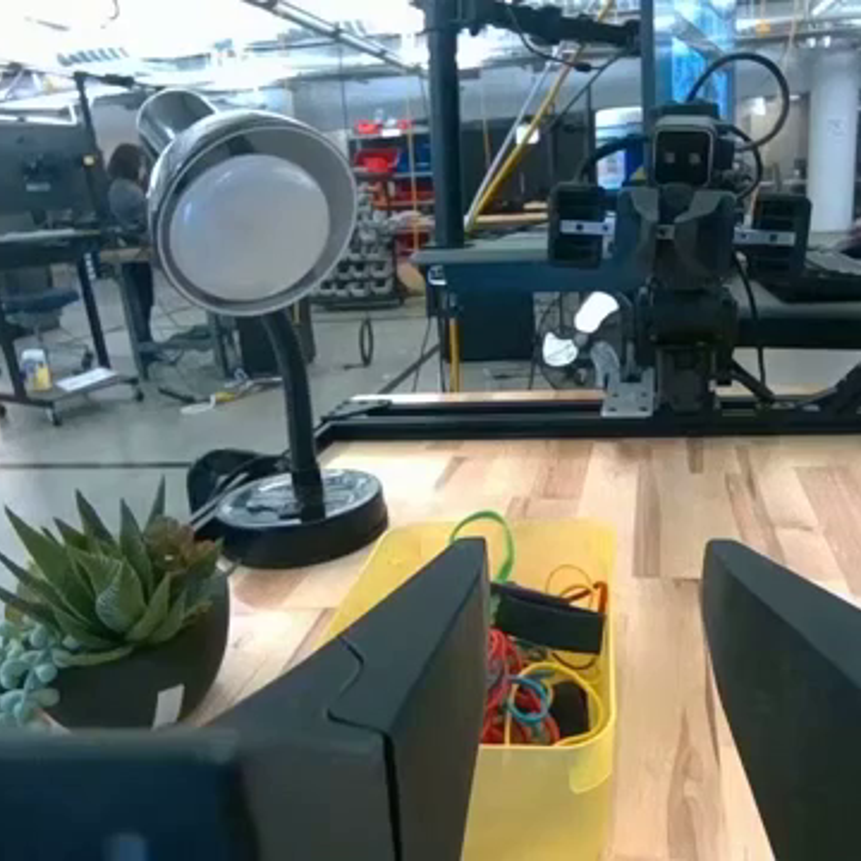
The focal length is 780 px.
Taken left-right from the claw, the yellow translucent bin at (539,802) is located 0.7 centimetres to the left.
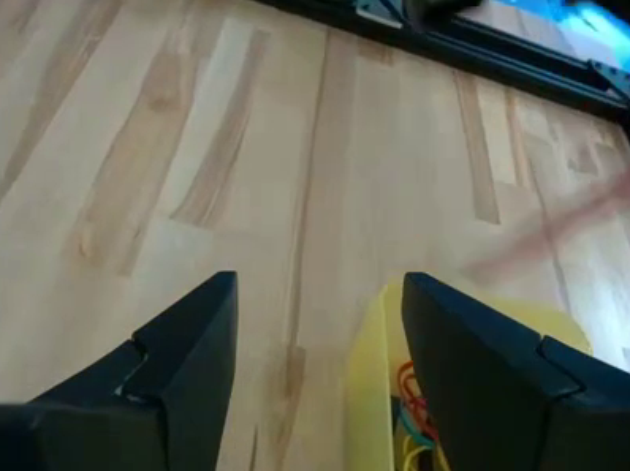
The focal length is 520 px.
Taken left-right from the claw, the yellow translucent bin at (379,351) is located 3.6 centimetres to the right.
